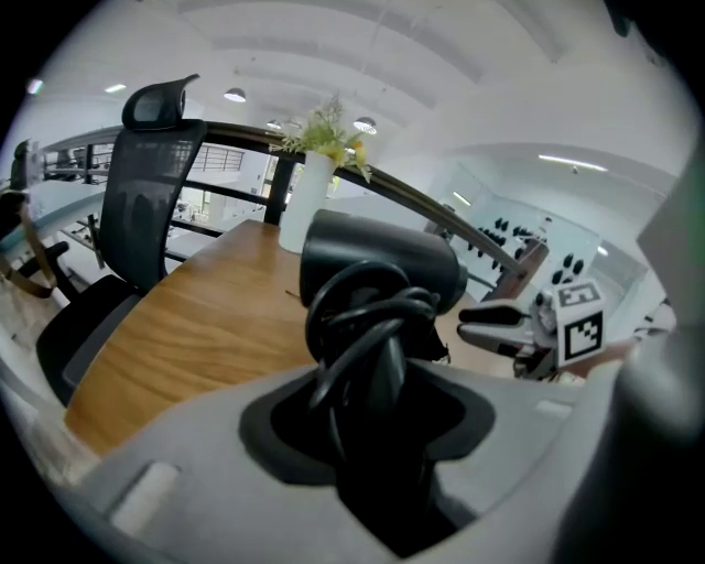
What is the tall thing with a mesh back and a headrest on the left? It is a black office chair.
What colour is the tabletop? The tabletop is a warm wood brown.
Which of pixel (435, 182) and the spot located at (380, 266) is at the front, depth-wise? The spot located at (380, 266).
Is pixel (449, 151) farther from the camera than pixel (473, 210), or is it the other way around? Pixel (473, 210).
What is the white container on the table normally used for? Holding flowers
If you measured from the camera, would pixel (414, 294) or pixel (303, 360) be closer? Pixel (414, 294).
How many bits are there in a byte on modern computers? Eight bits
